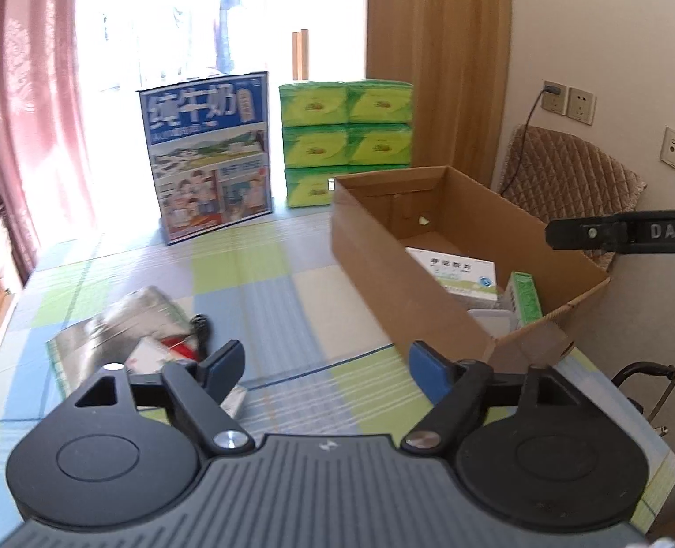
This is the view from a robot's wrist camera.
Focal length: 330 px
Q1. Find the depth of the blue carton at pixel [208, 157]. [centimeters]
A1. 49.8

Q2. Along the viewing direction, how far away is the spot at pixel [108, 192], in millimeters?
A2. 1200

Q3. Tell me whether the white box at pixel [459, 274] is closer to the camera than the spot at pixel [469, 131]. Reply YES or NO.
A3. YES.

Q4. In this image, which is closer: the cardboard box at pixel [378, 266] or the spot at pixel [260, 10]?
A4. cardboard box at pixel [378, 266]

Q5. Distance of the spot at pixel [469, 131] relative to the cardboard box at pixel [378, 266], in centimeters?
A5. 69.0

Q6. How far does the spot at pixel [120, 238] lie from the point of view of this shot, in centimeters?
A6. 55.2

